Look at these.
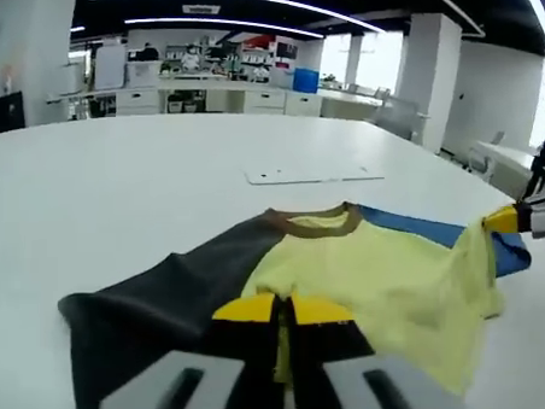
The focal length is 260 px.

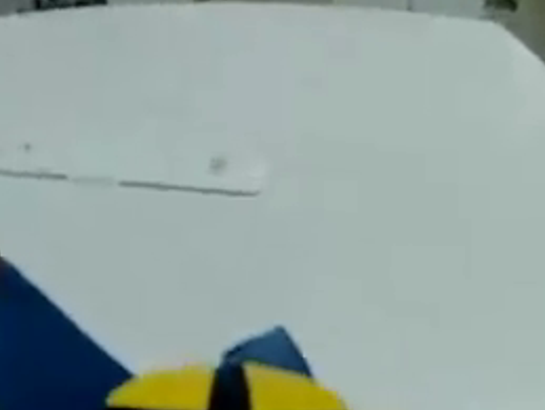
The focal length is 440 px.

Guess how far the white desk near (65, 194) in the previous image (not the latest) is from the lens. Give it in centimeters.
Depth: 32 centimetres.
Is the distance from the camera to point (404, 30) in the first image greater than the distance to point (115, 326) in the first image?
Yes
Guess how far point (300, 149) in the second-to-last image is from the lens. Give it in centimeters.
I'd say 61 centimetres.
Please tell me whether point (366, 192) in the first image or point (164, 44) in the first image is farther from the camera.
That's point (164, 44) in the first image.
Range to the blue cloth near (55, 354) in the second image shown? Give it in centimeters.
It's 23 centimetres away.
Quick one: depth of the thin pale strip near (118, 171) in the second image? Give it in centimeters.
38 centimetres or so.
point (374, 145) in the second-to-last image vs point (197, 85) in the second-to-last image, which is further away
Point (197, 85) in the second-to-last image, it's more distant.
